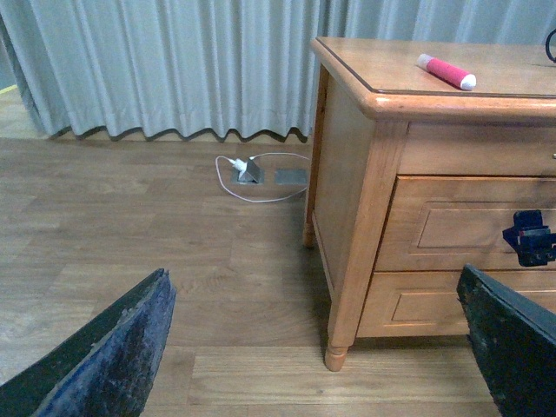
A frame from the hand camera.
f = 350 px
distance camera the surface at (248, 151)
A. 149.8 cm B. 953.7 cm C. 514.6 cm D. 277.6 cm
A.
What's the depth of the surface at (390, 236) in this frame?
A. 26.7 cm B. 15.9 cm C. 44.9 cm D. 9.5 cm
C.
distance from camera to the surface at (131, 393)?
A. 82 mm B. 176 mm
A.
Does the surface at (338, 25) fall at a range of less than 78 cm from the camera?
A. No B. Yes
A.
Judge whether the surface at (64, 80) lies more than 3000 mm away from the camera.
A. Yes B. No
B.
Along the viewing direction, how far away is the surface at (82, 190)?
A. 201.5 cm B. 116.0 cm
B.
